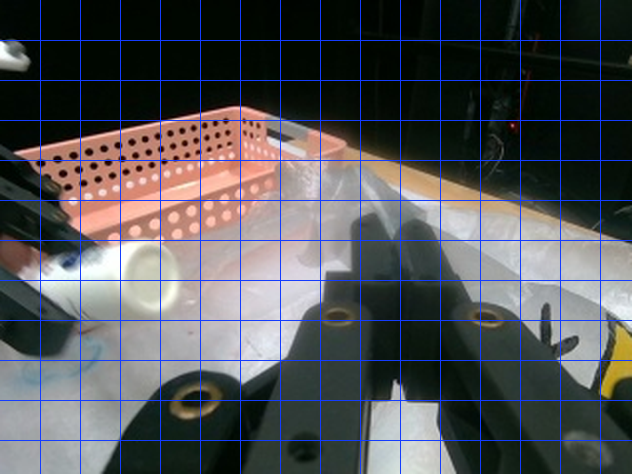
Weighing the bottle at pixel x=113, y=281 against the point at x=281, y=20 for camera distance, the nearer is the bottle at pixel x=113, y=281.
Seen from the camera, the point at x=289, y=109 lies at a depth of 150 centimeters.
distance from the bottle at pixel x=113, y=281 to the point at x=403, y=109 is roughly 152 centimeters
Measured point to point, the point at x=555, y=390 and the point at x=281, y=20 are 147 centimeters apart.
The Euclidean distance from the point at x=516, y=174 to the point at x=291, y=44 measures 118 centimeters.
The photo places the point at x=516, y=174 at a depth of 191 centimeters.
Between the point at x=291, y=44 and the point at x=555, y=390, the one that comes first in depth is the point at x=555, y=390.
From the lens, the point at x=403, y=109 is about 154 centimeters away.
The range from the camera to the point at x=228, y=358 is 30 centimeters.
